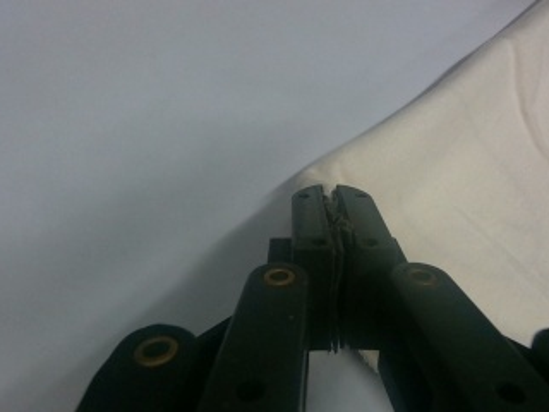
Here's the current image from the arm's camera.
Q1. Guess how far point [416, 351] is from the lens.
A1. About 5.9 cm.

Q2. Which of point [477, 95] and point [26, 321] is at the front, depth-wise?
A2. It looks like point [26, 321] is nearer.

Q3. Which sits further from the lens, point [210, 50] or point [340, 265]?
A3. My answer is point [210, 50].

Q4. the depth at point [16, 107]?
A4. Approximately 12.7 cm.

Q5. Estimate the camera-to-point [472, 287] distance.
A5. Looks like 11.0 cm.

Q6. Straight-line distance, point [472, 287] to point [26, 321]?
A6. About 12.5 cm apart.

